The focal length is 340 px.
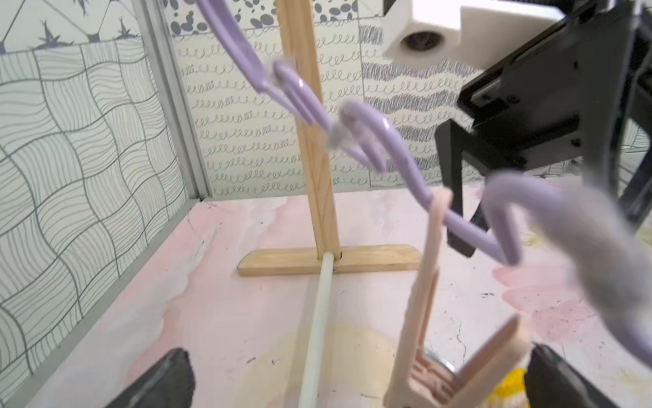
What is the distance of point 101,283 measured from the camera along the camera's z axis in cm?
47.2

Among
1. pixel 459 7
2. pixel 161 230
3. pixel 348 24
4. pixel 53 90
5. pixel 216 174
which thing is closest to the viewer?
pixel 459 7

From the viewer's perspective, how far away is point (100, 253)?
1.536 ft

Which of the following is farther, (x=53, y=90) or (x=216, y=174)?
(x=216, y=174)

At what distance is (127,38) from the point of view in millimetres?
527

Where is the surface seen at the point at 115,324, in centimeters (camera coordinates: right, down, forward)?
(-22.4, 11.8, 40.4)

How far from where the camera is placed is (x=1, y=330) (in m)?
0.355

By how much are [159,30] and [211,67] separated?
0.090 metres

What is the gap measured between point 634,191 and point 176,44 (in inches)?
25.38

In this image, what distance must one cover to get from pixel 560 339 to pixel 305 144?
294 mm

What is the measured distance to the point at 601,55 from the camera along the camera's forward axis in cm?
12.4

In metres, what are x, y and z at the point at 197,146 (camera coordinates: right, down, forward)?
(-0.238, -0.105, 0.664)

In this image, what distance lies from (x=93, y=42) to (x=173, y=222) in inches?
10.69

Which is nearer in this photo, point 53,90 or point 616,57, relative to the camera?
point 616,57

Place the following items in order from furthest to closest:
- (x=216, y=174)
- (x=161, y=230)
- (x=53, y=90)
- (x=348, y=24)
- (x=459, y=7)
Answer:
(x=216, y=174) > (x=161, y=230) > (x=348, y=24) > (x=53, y=90) > (x=459, y=7)

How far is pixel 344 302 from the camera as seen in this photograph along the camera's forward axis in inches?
14.99

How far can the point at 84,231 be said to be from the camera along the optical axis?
1.466 ft

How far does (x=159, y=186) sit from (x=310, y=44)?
41.2cm

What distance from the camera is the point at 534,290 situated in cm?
35.2

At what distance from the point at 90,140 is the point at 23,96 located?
0.089 meters

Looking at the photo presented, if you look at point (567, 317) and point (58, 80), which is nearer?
point (567, 317)

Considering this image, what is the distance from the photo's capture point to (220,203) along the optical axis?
610 mm

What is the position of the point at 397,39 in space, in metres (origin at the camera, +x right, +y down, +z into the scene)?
(0.034, -0.073, 0.153)
